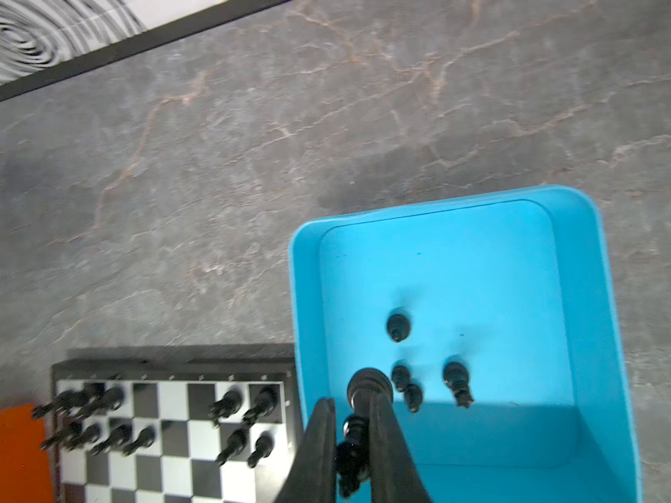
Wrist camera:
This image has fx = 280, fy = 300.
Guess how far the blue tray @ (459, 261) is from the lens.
Depth: 21.5 cm.
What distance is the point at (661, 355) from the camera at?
I'd say 18.0 cm.
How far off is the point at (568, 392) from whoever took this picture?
Roughly 19.3 cm.
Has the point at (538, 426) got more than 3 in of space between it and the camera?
Yes
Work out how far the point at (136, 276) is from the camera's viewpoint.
The depth is 30.6 cm.
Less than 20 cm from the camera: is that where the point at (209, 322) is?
No
